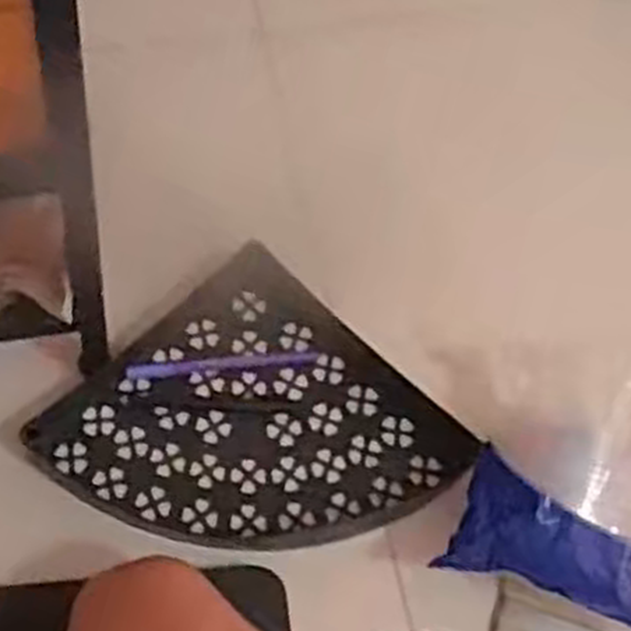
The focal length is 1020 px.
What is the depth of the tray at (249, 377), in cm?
81.4
